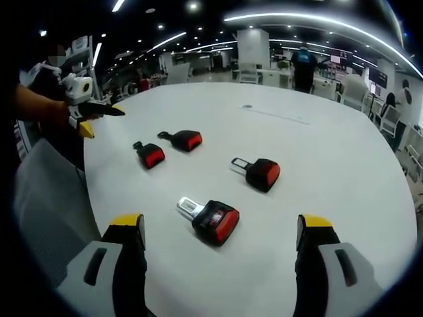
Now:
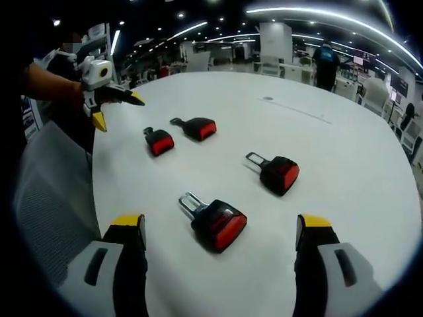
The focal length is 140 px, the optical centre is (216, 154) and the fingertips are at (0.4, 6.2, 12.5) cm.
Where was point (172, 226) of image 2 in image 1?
[172, 228]
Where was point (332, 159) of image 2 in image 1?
[311, 157]
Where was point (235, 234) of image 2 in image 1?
[231, 227]
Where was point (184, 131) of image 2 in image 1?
[172, 144]
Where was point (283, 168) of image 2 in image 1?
[265, 168]
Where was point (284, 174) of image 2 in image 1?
[267, 173]
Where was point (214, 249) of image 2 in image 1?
[213, 243]
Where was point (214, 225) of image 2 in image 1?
[211, 221]
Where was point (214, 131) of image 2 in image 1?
[200, 142]
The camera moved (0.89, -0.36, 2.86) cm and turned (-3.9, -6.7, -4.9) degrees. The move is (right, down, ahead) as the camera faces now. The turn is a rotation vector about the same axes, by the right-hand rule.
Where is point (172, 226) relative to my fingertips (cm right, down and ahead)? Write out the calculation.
Same point in image 1: (172, 228)
Lens distortion: too large to triangulate
Estimated depth ≈ 15.9 cm
Right of the camera ≈ -5.8 cm
Down from the camera ≈ 9.4 cm
Offset = (right, down, depth) − fingertips = (-5.8, 9.4, 15.9) − (0.4, 6.2, 12.5) = (-6.2, 3.2, 3.4) cm
Would the fingertips close on that exact spot? no
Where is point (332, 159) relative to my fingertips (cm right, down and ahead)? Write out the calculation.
Same point in image 1: (311, 157)
Lens distortion: too large to triangulate
Estimated depth ≈ 21.7 cm
Right of the camera ≈ 24.2 cm
Down from the camera ≈ 1.0 cm
Offset = (right, down, depth) − fingertips = (24.2, 1.0, 21.7) − (0.4, 6.2, 12.5) = (23.8, -5.2, 9.2) cm
Would the fingertips close on that exact spot? no
